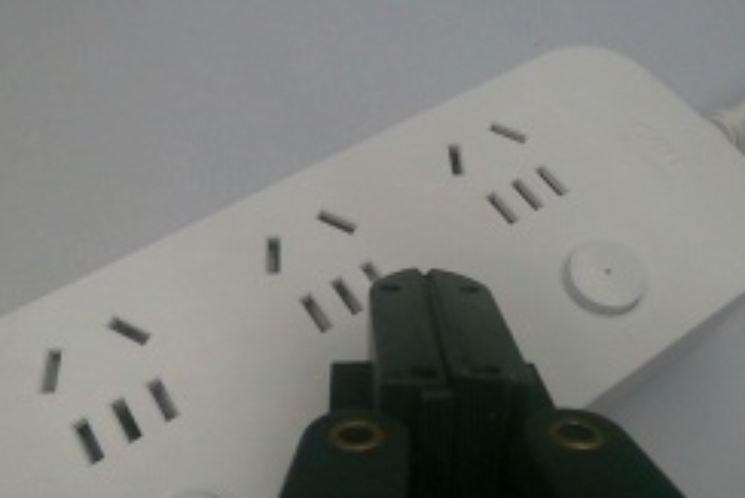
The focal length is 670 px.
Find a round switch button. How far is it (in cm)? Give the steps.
Pixel: (606, 276)
Edges: (563, 278), (645, 278)
Span in pixels = 645 - 563 = 82 px
True span ≈ 1.5 cm
Depth = focal length · true span / span in pixels = 670 · 1.5 / 82 = 12.3 cm
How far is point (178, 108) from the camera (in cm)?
18.0
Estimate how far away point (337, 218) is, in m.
0.127
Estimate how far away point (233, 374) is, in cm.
11.1
